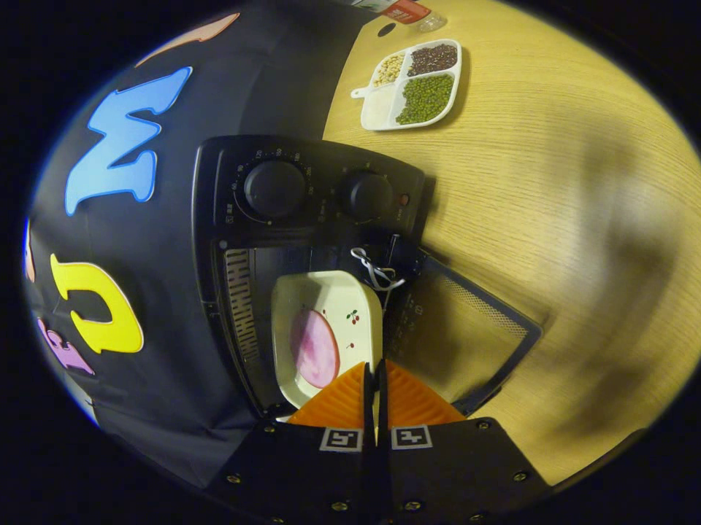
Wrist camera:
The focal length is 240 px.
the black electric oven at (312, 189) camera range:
137 millimetres
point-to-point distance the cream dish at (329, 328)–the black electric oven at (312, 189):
120 millimetres
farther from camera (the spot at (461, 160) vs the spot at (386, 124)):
the spot at (386, 124)
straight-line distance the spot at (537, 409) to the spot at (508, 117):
256 millimetres
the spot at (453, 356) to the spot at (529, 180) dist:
149 millimetres
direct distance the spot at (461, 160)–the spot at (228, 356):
265 millimetres
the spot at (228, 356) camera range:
161 millimetres
